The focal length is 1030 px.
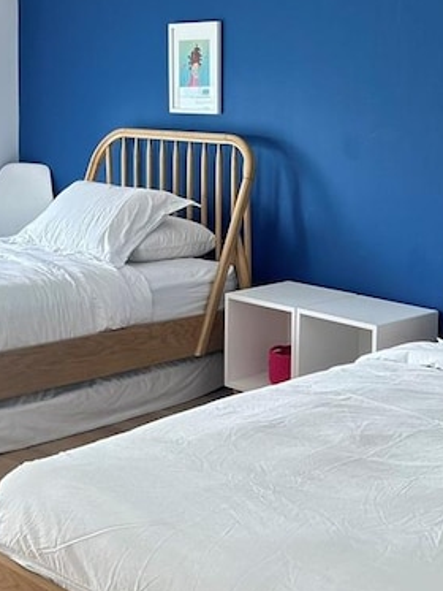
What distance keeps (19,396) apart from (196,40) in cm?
165

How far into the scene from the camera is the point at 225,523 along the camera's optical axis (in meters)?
1.80

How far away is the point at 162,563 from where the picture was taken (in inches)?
68.4

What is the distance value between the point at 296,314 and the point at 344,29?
3.50 ft

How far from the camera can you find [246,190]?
398 centimetres

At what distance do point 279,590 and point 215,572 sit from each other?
12 cm

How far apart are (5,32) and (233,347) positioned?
2.21 m

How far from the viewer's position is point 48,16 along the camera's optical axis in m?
4.94

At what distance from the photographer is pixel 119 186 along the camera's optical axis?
4557 millimetres

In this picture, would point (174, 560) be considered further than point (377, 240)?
No

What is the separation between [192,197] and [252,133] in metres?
0.43

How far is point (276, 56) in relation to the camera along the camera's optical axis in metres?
3.96

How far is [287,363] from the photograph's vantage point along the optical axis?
3.78m

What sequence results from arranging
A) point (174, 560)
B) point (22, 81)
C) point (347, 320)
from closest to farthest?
point (174, 560) → point (347, 320) → point (22, 81)

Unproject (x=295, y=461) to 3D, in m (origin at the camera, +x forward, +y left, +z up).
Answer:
(2.07, -0.15, -0.32)

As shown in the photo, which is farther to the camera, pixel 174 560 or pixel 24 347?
pixel 24 347

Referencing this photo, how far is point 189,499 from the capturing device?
1.89 m

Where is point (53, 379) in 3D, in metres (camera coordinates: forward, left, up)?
(3.58, 0.57, -0.28)

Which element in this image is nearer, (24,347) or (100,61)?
(24,347)

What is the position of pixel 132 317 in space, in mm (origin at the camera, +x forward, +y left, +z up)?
(3785, 323, -76)

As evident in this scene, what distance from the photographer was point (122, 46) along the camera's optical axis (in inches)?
181

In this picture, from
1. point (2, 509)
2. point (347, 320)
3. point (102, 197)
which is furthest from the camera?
point (102, 197)

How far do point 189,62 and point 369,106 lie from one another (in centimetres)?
97
